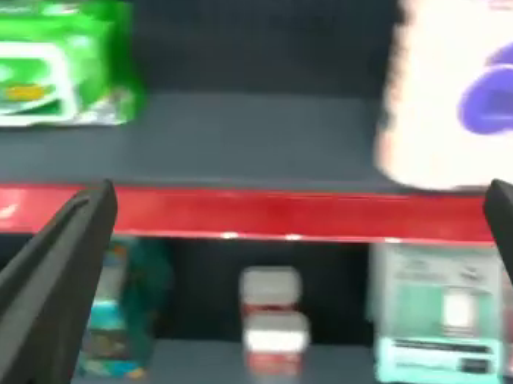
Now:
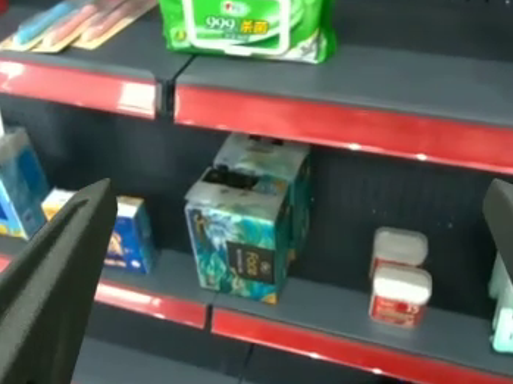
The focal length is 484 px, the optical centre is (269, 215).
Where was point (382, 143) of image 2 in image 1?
[215, 227]
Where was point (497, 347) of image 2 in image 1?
[382, 379]
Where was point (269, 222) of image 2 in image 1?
[110, 302]
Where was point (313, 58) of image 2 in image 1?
[114, 119]
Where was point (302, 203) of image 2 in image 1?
[157, 258]
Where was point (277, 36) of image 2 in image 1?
[57, 101]
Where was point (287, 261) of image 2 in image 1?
[149, 324]
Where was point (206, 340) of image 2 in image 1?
out of view
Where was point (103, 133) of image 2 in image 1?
out of view
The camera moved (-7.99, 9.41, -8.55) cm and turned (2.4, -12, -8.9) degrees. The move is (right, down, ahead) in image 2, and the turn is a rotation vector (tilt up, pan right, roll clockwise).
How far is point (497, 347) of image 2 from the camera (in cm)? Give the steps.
Same point in image 1: (382, 379)
Lens distortion: small
Without the rotation = (382, 379) rotated by (-2.4, 12, 8.9) degrees = (467, 440)
Shift in y = 440 - 347 = 93 px
Pixels from centre = 440 - 215 = 225 px
Depth = (focal length · move down - pixels from centre · move ahead) / shift = (484 · 9.41 - 225 · (-8.55)) / 93 = (4554.44 - (-1923.75)) / 93 = 6478.19 / 93 = 69.7 cm
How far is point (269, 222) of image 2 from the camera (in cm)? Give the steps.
Same point in image 1: (110, 302)
Lens distortion: small
Without the rotation = (110, 302) rotated by (-2.4, 12, 8.9) degrees = (203, 301)
Shift in y = 301 - 222 = 79 px
Pixels from centre = 301 - 215 = 86 px
Depth = (focal length · move down - pixels from centre · move ahead) / shift = (484 · 9.41 - 86 · (-8.55)) / 79 = (4554.44 - (-735.3)) / 79 = 5289.74 / 79 = 67.0 cm
